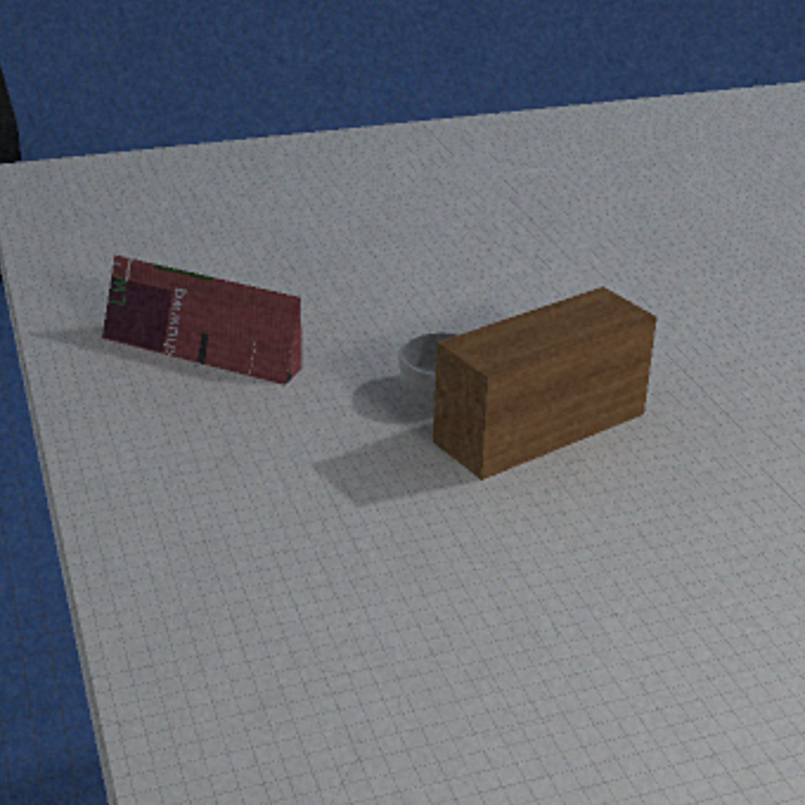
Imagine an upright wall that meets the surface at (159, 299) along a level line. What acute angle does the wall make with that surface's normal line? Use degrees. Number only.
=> 67
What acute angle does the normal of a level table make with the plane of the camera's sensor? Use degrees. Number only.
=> 32
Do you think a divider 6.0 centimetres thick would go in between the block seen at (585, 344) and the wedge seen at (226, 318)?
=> yes
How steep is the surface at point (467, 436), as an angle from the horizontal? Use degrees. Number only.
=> 90
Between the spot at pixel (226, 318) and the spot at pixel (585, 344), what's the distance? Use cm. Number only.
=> 23.0
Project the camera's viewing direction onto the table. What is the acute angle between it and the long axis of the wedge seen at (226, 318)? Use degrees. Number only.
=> 67
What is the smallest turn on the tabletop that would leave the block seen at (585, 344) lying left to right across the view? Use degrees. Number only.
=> 35
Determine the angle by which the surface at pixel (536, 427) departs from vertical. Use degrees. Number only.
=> 0
